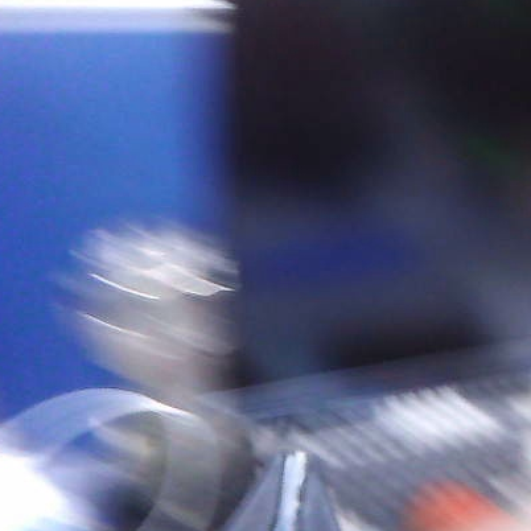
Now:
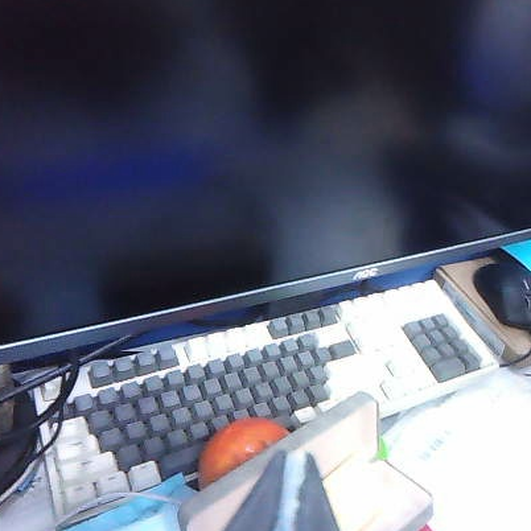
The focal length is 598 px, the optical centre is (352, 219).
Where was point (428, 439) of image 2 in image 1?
out of view
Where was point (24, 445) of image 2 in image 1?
hidden
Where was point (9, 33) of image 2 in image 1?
[287, 142]
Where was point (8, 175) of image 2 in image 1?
[277, 254]
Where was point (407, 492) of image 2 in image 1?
out of view
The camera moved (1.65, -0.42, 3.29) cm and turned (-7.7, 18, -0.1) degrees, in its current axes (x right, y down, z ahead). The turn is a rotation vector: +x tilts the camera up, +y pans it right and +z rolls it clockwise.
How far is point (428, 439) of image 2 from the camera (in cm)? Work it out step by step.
In image 1: out of view, so can't triangulate
Estimated depth ~ 59.1 cm
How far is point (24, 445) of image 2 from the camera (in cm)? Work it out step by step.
In image 1: hidden, so can't triangulate
Estimated depth ~ 49.2 cm
